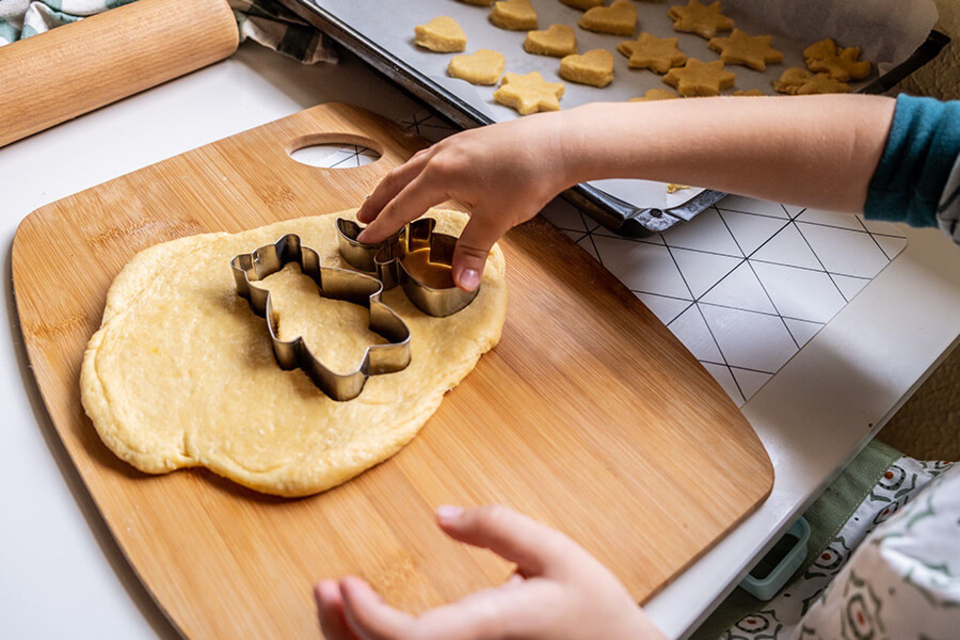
Q1. depth of the metal cookie cutter at (334, 291)
(in centimeters)
A1. Somewhere near 55.7 centimetres.

Q2. Estimate how far from the lens the rolled dough at (233, 379) is. (in centimeters)
A2. It's roughly 52.3 centimetres from the lens.

Q3. Which of the two, point (889, 130) or point (559, 71), is further from the camera?
A3. point (559, 71)

Q4. In the actual world, the metal cookie cutter at (334, 291) is how far from the rolled dough at (233, 379)? (in centimeters)
A4. ~7.1 centimetres

Q5. Depth reading at point (40, 367)? (in centimeters)
A5. I'd estimate 53.8 centimetres.

Q6. What's the range from the camera to point (774, 364)? (in centimeters)
A6. The camera is 57.0 centimetres from point (774, 364).

